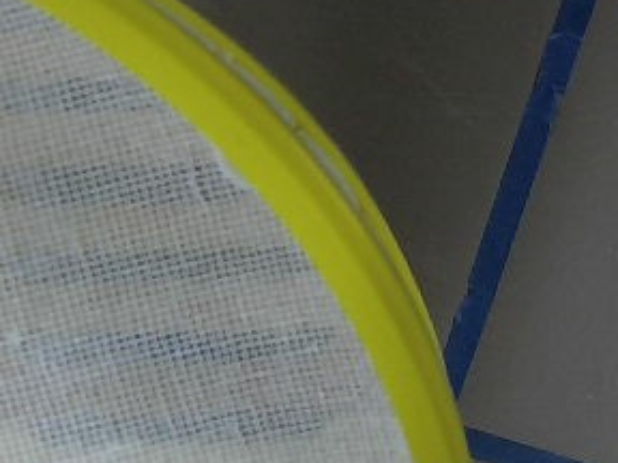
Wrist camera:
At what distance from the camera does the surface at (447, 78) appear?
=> I'd say 30.8cm.
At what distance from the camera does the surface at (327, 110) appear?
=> Depth: 31.4cm.
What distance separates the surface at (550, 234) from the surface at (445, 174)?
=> roughly 3.9cm
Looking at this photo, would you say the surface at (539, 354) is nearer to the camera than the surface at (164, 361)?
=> No.
